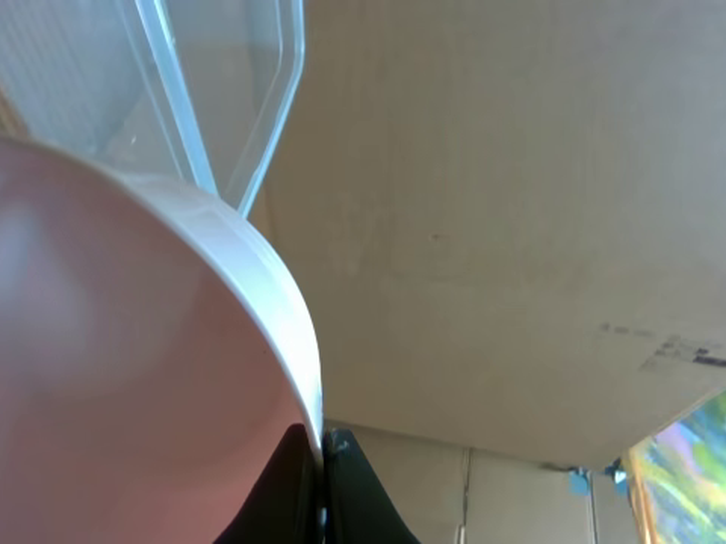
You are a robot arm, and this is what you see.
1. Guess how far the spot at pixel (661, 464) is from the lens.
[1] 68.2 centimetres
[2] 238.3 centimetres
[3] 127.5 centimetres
[3]
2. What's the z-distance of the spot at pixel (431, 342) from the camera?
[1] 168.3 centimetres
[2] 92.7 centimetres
[2]
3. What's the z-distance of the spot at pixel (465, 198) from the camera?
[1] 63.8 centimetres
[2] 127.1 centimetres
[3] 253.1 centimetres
[1]
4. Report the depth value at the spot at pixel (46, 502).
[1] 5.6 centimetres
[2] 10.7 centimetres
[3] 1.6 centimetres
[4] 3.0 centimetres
[2]
